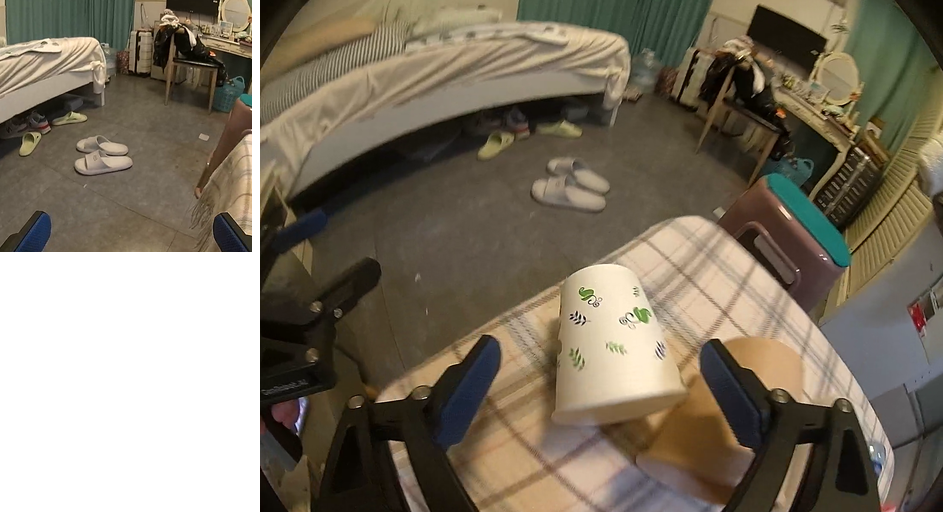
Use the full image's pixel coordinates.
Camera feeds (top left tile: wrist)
Prompt: Which is the closer of the two, the spot at x=66, y=54 or the spot at x=53, y=17? Answer in a sentence.
Response: Between the spot at x=66, y=54 and the spot at x=53, y=17, the one that comes first in depth is the spot at x=66, y=54.

Prompt: Is the spot at x=160, y=125 more than 3 ft from where the picture was taken?
Response: yes

Prompt: Compare the depth of the spot at x=207, y=96 and the spot at x=112, y=60. Which is farther? Answer in a sentence.
Response: Between the spot at x=207, y=96 and the spot at x=112, y=60, the one lying at greater depth is the spot at x=112, y=60.

Prompt: Tell me if the spot at x=206, y=90 is beyond 10 ft from the camera.
Response: no

Prompt: Distance from the spot at x=66, y=54 to the spot at x=200, y=24? Answer in a sentence.
Response: The distance of the spot at x=200, y=24 from the spot at x=66, y=54 is about 6.4 ft.

